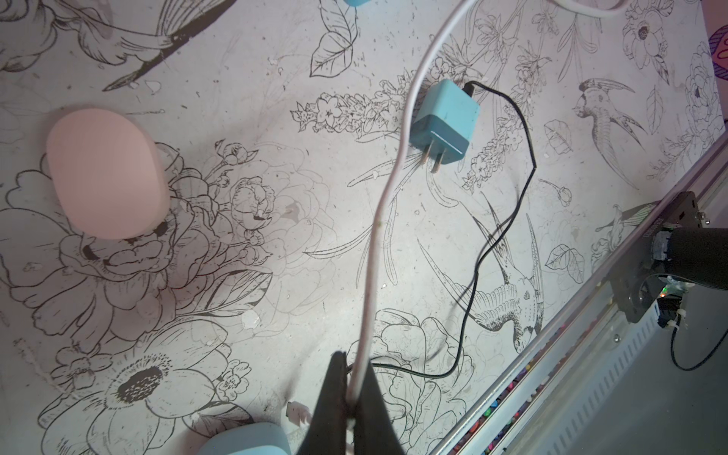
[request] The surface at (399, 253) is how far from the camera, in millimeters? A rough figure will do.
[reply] 207 mm
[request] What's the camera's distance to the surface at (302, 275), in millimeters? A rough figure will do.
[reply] 180 mm
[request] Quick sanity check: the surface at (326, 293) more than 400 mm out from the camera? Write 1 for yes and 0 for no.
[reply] 0
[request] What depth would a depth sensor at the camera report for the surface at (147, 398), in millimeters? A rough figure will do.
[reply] 151 mm
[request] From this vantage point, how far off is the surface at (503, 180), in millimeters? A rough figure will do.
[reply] 245 mm
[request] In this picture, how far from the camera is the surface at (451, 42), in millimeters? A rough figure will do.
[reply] 221 mm
